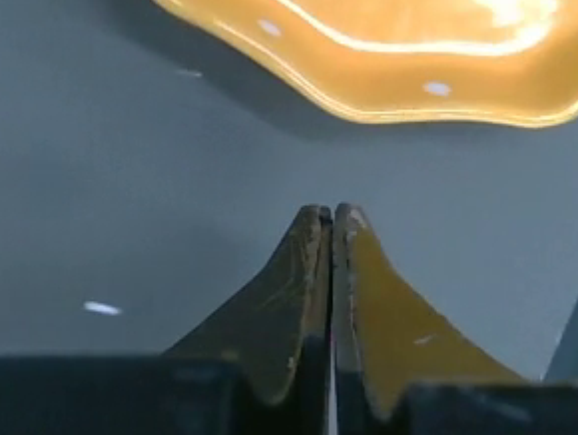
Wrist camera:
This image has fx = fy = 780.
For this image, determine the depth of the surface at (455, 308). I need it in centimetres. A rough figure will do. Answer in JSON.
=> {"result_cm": 21}
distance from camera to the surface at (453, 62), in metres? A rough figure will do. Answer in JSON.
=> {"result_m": 0.19}
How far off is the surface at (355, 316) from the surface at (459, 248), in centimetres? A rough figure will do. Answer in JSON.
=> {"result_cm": 12}
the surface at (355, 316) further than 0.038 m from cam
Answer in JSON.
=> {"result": true}
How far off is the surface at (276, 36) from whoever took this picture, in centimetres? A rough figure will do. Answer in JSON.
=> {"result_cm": 17}
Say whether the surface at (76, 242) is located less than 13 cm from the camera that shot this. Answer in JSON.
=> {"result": false}
